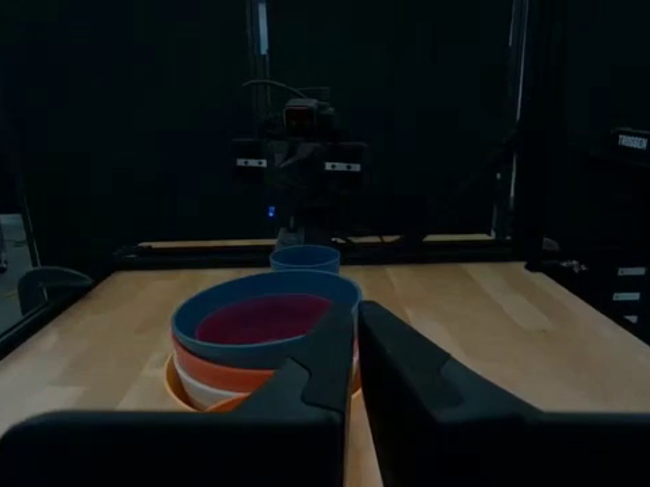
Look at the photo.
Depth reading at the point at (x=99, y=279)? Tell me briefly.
It's 71.9 cm away.

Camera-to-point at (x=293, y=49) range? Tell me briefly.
I'd estimate 108.3 cm.

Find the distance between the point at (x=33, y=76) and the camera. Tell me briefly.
That's 119.1 cm.

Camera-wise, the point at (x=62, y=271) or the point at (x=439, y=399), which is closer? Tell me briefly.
The point at (x=439, y=399) is closer to the camera.

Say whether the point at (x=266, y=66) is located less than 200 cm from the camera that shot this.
yes

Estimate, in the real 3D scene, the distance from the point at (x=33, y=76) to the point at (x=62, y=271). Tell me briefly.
Around 86.9 cm, point to point.

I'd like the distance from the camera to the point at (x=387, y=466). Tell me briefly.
About 8.0 cm from the camera.

